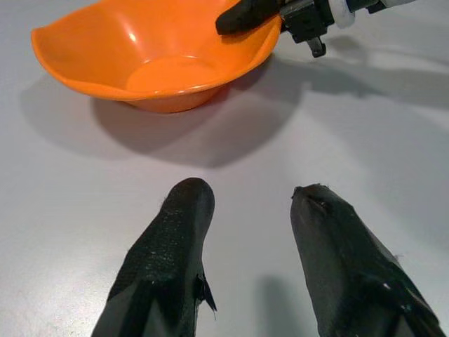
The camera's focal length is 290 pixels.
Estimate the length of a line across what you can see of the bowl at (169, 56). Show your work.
Actual size ≈ 16.9 cm
Endpoints: (36, 56), (268, 56)
Size in the image = 268 - 36 = 232 px
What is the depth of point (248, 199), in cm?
18.6
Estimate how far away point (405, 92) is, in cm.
24.7
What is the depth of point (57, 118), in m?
0.236
